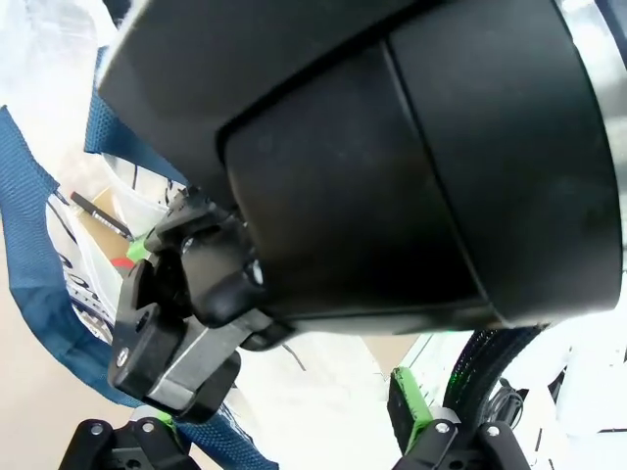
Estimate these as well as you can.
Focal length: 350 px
Distance of the spot at pixel <30, 399> from the lens? 0.290m
what depth is the spot at pixel <70, 393> at 0.317m
From this vantage point, how far off is the spot at pixel <44, 401>? 0.299m
distance camera the spot at pixel <24, 346> 0.295m
Can you tell if the spot at pixel <62, 426> is more than 0.76m away from the camera? Yes or no? no
Find the distance between the spot at pixel <62, 426> and the spot at pixel <30, 399>. 0.050m
How long would a straight line from the spot at pixel <70, 393> to the spot at pixel <24, 346> be? 0.078m
